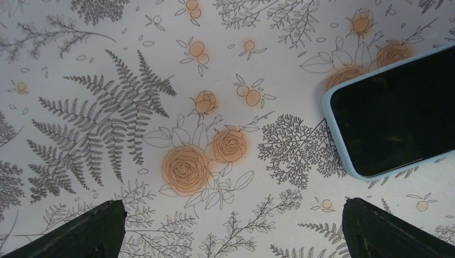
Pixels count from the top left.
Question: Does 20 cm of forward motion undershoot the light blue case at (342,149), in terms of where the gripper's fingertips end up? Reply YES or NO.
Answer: NO

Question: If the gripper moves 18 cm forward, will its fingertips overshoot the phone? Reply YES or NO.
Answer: YES

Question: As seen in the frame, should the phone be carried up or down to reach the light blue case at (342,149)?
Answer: down

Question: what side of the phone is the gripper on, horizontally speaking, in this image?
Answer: left

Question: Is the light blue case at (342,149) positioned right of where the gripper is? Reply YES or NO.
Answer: YES

